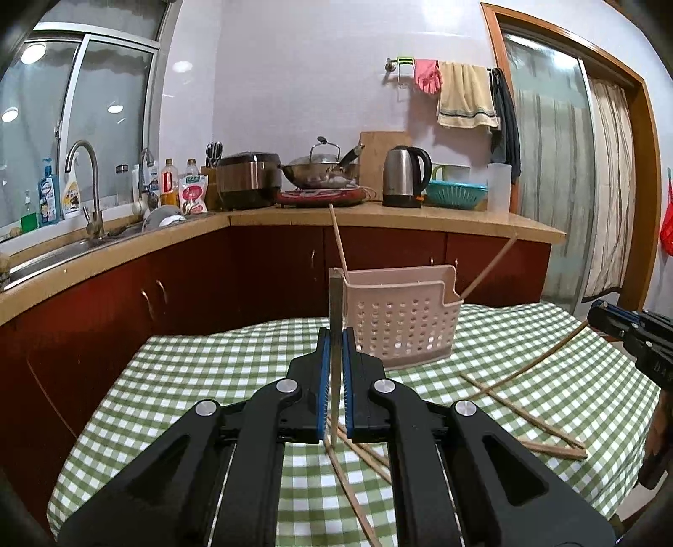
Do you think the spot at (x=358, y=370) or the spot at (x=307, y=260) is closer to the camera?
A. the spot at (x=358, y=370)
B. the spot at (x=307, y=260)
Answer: A.
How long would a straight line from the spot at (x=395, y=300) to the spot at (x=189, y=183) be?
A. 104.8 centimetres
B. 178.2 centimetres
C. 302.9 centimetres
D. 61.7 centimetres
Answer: A.
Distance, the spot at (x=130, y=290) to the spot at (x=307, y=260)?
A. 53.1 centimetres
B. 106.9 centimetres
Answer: A.
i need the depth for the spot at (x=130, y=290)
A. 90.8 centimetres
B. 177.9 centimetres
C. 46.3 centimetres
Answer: C.
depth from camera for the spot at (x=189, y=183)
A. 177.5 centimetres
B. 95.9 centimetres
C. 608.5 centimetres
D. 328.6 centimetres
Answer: B.
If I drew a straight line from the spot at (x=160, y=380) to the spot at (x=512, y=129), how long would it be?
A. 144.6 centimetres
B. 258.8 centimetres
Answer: A.
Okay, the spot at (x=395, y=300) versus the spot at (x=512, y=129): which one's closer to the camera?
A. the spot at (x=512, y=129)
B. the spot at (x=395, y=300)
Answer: B.
